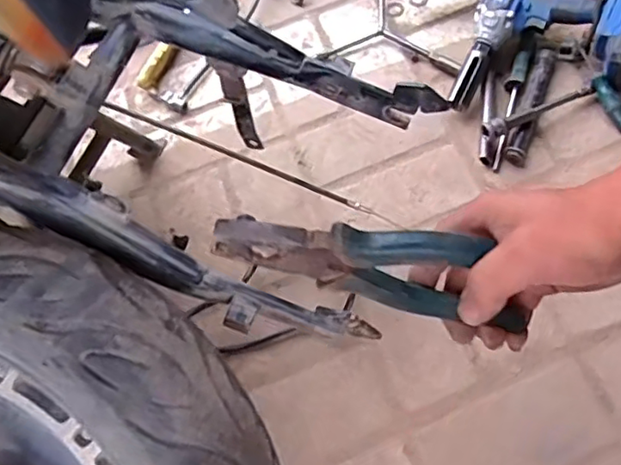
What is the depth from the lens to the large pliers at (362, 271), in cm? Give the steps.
Opposite edges: (213, 248), (522, 308)
Real size across the line of sight ≈ 17.4 cm
Size in the image = √((522 − 213)² + (308 − 248)²) = 315 px
Focal length ≈ 620 px
Distance = focal length × real size ÷ size in the image = 620 × 17.4 ÷ 315 = 34.2 cm
